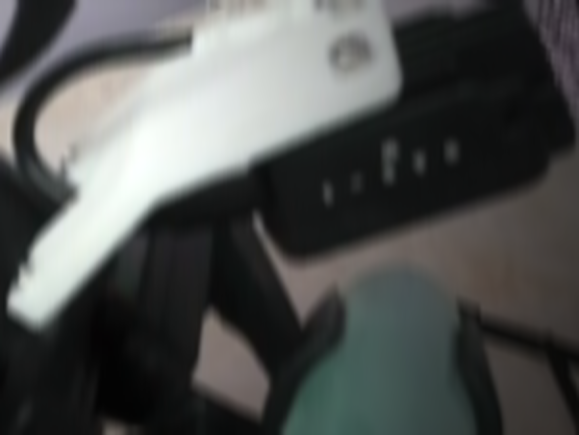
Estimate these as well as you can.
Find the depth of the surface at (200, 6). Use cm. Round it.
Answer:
Approx. 77 cm.
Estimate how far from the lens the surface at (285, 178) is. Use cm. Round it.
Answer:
Approx. 15 cm.
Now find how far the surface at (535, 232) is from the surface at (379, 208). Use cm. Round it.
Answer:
Approx. 41 cm.
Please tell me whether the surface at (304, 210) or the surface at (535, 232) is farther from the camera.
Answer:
The surface at (535, 232).
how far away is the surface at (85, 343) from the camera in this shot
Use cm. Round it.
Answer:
Approx. 16 cm.
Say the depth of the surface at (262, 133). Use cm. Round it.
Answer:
Approx. 15 cm.
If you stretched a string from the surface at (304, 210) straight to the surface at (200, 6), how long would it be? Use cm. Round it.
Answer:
Approx. 64 cm.
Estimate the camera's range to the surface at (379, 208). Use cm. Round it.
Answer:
Approx. 15 cm.
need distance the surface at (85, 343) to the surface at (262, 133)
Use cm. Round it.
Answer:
Approx. 5 cm.
